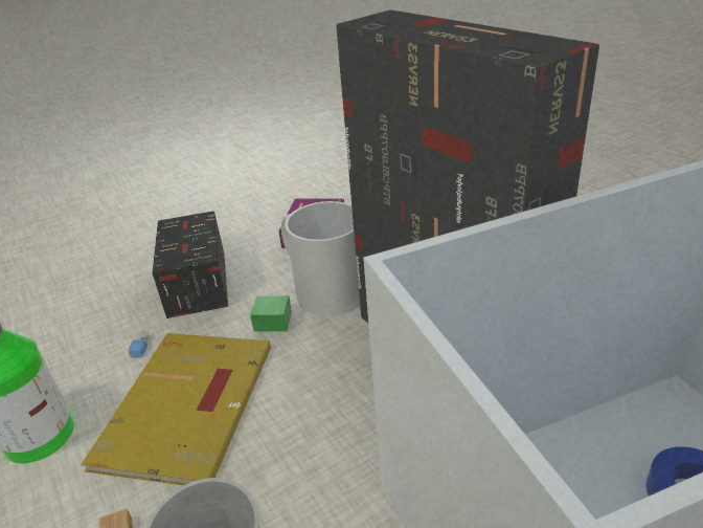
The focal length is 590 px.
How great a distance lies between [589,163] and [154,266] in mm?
664

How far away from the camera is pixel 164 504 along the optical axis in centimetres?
39.0

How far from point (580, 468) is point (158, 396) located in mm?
380

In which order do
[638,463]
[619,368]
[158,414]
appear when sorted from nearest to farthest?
[638,463], [619,368], [158,414]

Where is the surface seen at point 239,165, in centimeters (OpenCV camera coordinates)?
(-19.7, -17.3, 102.8)

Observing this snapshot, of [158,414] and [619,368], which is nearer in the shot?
[619,368]

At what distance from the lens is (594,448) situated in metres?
0.492

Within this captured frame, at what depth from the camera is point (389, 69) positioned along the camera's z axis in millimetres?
452

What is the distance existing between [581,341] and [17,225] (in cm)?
83.3

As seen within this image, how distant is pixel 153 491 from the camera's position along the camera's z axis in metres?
0.489

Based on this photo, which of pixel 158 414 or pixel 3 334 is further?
pixel 158 414

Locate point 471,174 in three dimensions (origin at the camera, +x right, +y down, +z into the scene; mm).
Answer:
(85, -64, 426)

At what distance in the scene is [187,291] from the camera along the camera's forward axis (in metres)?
0.668

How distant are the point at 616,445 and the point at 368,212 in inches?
11.37

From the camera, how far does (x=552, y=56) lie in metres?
0.361

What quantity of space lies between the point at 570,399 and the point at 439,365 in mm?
270

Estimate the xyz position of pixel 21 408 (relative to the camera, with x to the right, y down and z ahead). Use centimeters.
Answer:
(-28.0, 12.2, 49.2)

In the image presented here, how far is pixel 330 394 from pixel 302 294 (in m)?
0.137

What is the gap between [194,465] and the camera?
0.496 meters

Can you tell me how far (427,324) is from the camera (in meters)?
0.303

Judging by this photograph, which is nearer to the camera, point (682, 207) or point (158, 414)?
point (682, 207)

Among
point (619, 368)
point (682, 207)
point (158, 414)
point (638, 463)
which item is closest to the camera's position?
point (682, 207)

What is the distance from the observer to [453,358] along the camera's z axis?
0.923 ft
